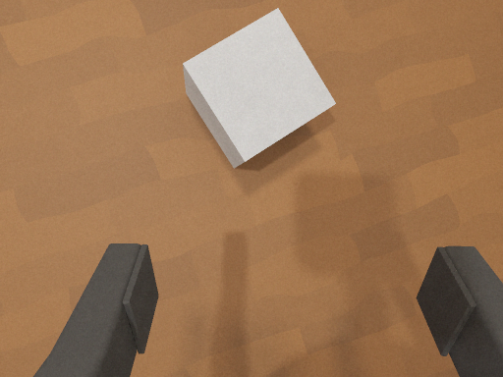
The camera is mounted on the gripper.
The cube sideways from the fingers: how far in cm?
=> 0.8 left
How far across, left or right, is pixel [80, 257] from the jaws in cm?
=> 11.7 left
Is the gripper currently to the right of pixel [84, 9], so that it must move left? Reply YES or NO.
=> YES
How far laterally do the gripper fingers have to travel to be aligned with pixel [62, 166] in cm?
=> 12.8 left
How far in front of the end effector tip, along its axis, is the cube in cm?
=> 12.0
